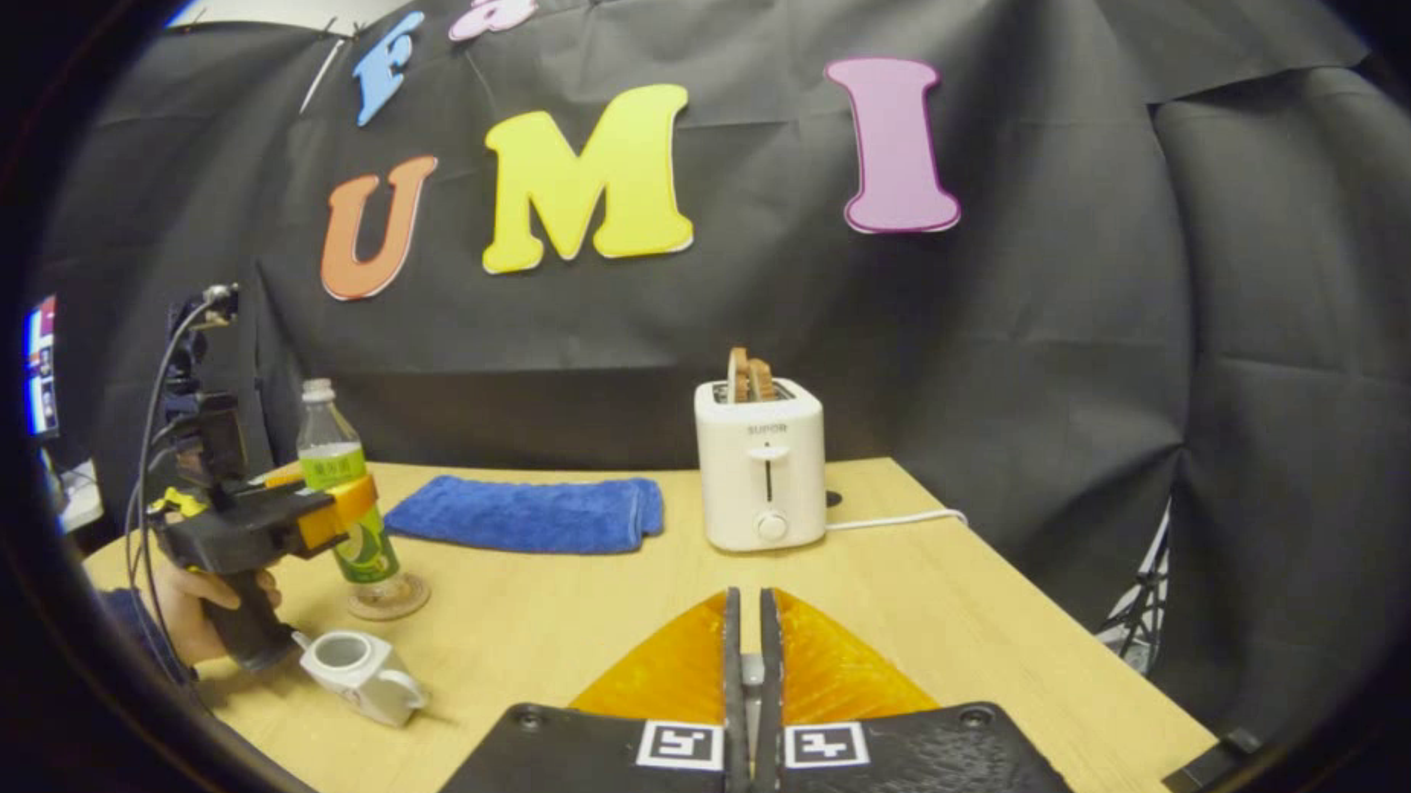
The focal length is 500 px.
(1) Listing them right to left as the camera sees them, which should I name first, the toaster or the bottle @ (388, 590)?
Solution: The toaster.
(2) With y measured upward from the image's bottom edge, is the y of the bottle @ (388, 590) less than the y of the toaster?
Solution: Yes.
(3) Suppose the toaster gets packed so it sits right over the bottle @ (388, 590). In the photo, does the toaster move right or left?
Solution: Left.
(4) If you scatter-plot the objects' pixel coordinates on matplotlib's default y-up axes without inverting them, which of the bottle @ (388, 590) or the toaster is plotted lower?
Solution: The toaster.
